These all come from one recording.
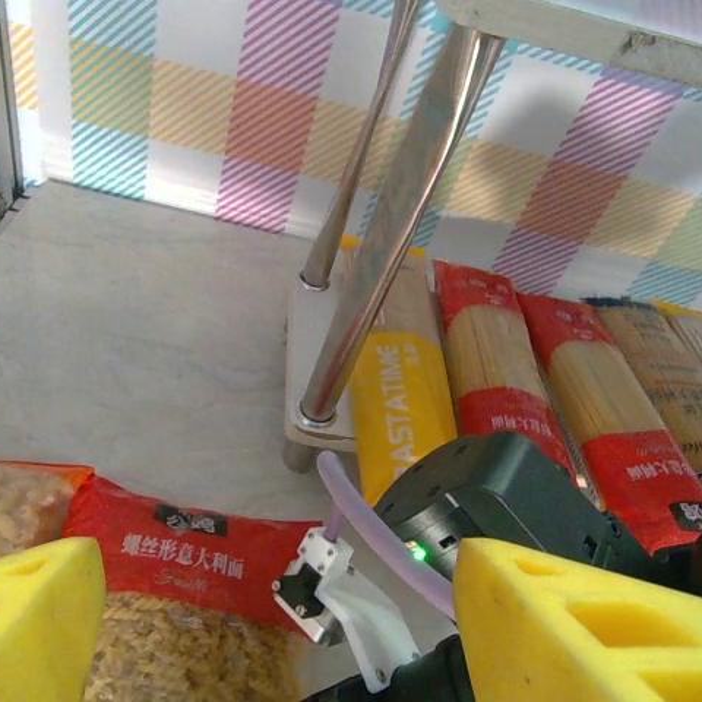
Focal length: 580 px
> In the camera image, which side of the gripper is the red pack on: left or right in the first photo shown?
left
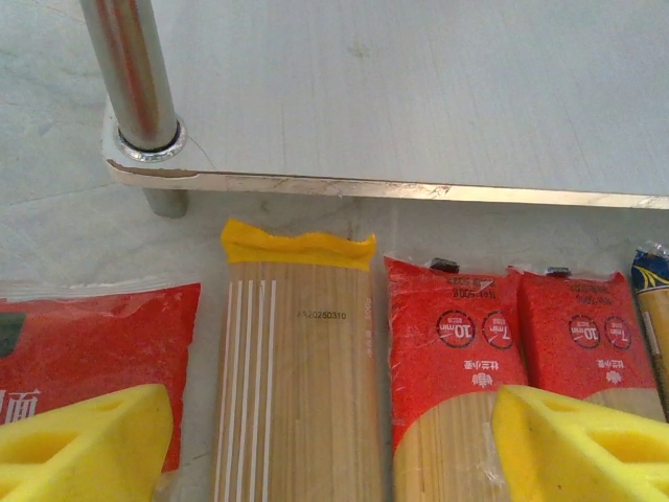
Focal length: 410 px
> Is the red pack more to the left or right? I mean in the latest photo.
right
